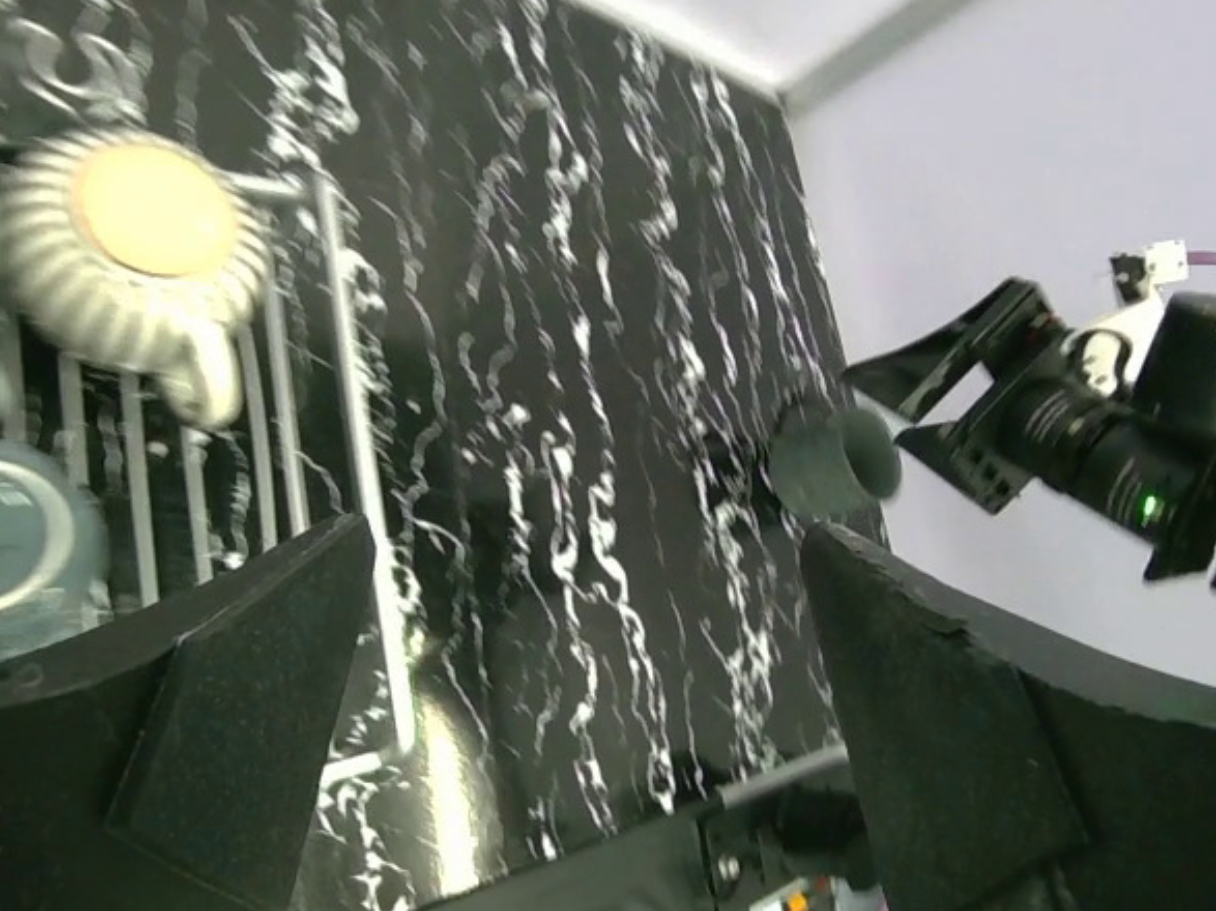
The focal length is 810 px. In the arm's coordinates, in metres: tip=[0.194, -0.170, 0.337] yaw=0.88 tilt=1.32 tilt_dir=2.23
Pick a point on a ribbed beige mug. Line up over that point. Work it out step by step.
Ribbed beige mug: at (135, 253)
Where the gripper would land: (154, 666)
Offset right in the image: about -0.062 m
Offset up in the image: about 0.146 m
Image right, in the arm's axes = (cos(yaw), sin(yaw)) = (cos(0.88), sin(0.88)) = (0.637, 0.771)
Image up, in the arm's axes = (-sin(yaw), cos(yaw)) = (-0.771, 0.637)
Move = offset right * image right + offset up * image up = -0.062 * (0.637, 0.771) + 0.146 * (-0.771, 0.637) = (-0.152, 0.045) m
Target = tip + move = (0.194, -0.170) + (-0.152, 0.045) = (0.042, -0.125) m
Length of the move = sqrt((-0.152)^2 + 0.045^2) = 0.159 m
Lined up before moving (within 0.02 m)? 0.159 >= 0.02, so no
